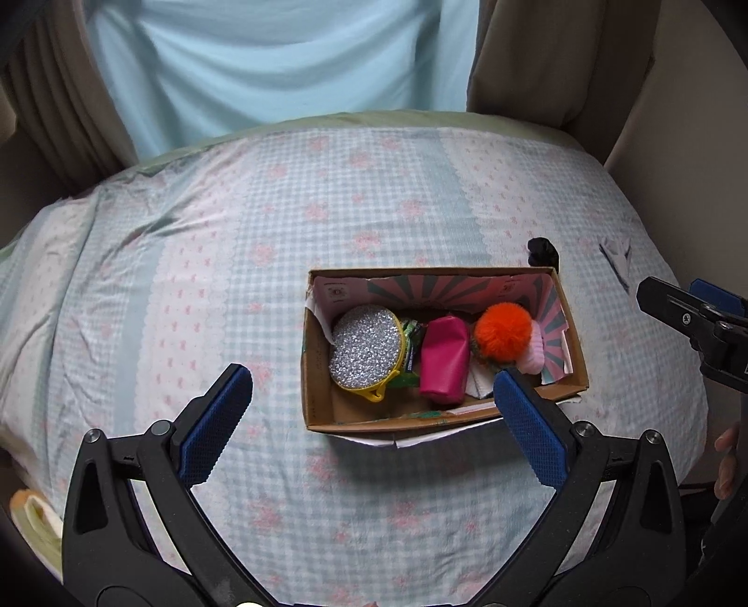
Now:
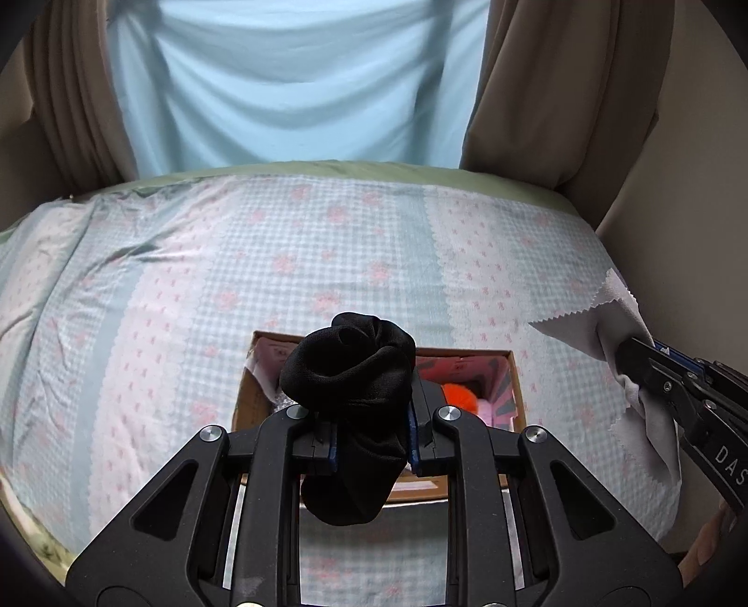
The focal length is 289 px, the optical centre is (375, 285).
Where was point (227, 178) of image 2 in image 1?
[239, 141]
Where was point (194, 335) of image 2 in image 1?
[233, 295]
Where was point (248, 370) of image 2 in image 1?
[310, 311]
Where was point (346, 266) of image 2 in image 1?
[379, 207]
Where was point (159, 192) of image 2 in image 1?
[167, 168]
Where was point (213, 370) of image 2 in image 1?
[260, 326]
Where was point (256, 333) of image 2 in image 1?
[312, 272]
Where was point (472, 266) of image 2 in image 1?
[498, 199]
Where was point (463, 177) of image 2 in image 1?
[473, 119]
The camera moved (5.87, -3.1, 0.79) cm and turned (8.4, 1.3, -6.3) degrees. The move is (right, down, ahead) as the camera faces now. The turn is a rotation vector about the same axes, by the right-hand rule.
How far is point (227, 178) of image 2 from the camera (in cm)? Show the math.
Same point in image 1: (239, 141)
Lens distortion: too large to triangulate
Estimated depth ≈ 63.9 cm
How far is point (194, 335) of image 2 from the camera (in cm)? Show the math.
Same point in image 1: (233, 295)
Lens distortion: too large to triangulate
Estimated depth ≈ 40.2 cm
